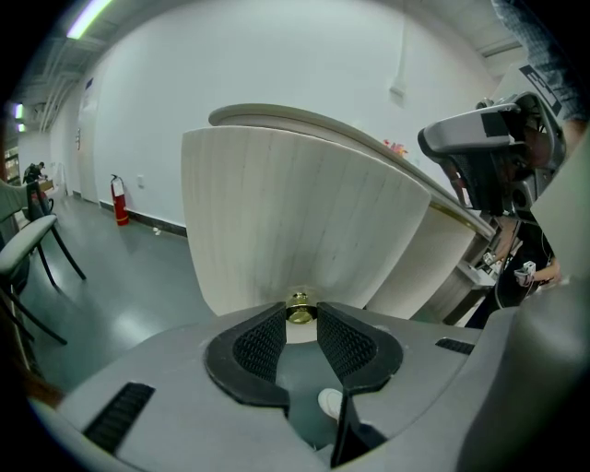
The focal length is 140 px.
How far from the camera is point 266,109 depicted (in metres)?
0.149

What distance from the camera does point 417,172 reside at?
22.8 cm

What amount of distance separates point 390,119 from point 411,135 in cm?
17.4

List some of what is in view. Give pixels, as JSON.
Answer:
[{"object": "red fire extinguisher", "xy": [121, 200]}]

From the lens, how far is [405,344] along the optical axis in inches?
1.78

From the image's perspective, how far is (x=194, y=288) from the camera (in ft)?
2.172

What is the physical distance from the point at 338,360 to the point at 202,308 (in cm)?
80.5

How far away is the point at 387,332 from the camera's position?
5.5 centimetres

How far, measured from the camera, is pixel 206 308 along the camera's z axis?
1.970 ft

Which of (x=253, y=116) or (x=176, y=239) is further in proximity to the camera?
(x=176, y=239)

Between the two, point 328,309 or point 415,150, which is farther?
point 415,150

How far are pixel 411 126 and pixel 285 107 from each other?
37.44 inches

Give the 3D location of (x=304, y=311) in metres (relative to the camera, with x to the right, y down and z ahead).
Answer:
(0.005, 0.062, 0.103)

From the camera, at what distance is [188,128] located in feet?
1.988

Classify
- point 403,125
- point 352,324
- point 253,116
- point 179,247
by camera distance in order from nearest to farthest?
point 352,324
point 253,116
point 403,125
point 179,247

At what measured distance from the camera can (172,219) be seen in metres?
0.896

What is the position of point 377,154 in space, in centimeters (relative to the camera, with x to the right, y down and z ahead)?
(13.9, -14.2, 20.7)

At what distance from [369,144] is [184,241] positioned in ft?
4.153
